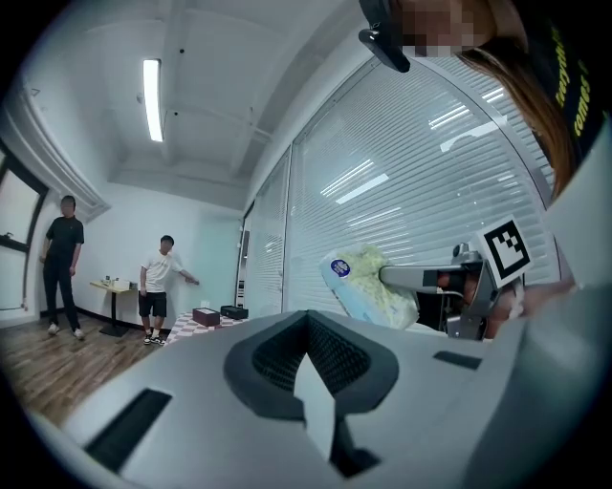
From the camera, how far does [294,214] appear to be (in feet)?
3.145

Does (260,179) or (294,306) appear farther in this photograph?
(260,179)

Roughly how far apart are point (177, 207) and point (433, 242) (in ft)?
11.113

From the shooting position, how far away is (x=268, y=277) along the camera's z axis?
116.8 centimetres

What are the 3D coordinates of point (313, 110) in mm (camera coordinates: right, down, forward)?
(56, -1115, 961)

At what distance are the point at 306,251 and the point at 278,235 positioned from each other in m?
0.439

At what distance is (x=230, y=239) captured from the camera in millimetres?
2625

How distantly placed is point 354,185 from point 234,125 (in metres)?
2.626

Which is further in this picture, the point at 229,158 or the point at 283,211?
the point at 229,158

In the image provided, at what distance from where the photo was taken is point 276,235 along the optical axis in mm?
1189

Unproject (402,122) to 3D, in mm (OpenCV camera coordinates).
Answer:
(384, -482, 414)

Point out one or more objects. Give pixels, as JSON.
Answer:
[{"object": "white shirt", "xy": [159, 276]}]

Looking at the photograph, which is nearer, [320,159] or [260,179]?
[320,159]

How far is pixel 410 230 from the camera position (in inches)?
15.10

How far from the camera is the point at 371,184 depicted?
1.699 ft

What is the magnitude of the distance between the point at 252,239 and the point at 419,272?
183.6cm

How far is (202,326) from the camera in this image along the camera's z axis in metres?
0.826

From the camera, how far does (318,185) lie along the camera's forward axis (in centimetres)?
79.9
